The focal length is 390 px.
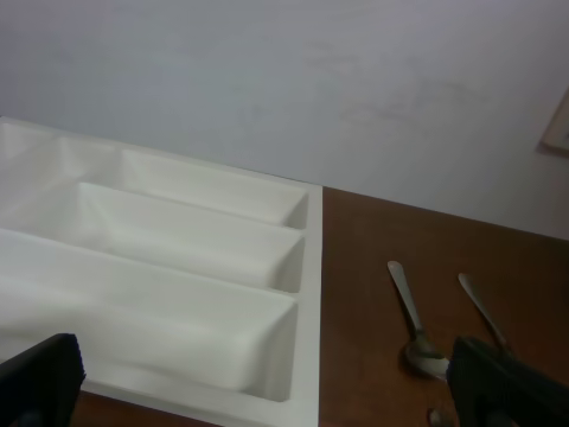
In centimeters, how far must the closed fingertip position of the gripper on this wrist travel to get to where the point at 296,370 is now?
15.4

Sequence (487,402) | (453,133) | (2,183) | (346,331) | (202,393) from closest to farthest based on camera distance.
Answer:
(487,402)
(202,393)
(346,331)
(2,183)
(453,133)

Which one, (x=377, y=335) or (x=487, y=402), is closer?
(x=487, y=402)

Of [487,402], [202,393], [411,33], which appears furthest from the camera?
[411,33]

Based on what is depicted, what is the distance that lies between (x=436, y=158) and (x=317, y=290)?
1.295 ft

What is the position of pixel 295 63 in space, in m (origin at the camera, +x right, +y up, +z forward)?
(0.016, 0.218, 0.560)

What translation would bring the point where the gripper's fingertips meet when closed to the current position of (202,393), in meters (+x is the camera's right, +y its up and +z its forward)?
(-0.039, -0.064, 0.113)

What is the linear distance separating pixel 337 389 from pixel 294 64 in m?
0.441

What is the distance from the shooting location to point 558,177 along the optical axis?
0.613 meters

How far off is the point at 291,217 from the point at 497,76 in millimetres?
359

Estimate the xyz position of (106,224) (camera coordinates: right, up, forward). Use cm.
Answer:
(-19.2, -1.2, 40.2)

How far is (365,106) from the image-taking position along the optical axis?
582mm

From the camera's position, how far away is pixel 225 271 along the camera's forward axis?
38.9 cm

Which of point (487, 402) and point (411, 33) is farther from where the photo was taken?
point (411, 33)

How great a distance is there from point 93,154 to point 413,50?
45.9 centimetres

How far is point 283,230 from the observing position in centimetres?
38.5

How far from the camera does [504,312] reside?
0.430m

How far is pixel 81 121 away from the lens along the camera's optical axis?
0.614m

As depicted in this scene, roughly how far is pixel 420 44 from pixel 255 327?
455 mm

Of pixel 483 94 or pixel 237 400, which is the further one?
pixel 483 94

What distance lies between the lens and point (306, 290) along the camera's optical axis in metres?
0.307

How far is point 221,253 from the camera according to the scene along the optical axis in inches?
15.79

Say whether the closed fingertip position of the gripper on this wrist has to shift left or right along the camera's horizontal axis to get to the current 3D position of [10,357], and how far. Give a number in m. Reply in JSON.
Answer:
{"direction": "left", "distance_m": 0.144}

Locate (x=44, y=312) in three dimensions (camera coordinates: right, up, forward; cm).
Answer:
(-19.2, -7.9, 29.4)

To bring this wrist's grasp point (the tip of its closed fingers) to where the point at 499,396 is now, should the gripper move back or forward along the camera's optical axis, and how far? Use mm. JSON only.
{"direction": "back", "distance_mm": 18}

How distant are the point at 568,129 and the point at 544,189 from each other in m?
0.093

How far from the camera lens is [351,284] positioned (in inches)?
16.31
